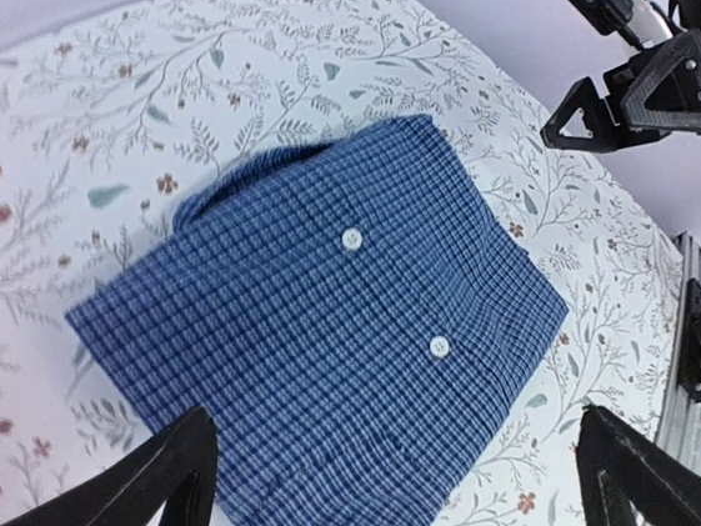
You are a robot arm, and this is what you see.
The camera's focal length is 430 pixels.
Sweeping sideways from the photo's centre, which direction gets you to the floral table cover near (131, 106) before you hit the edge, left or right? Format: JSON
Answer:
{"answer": "left"}
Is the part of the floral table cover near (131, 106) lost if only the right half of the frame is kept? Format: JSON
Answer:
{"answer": "yes"}
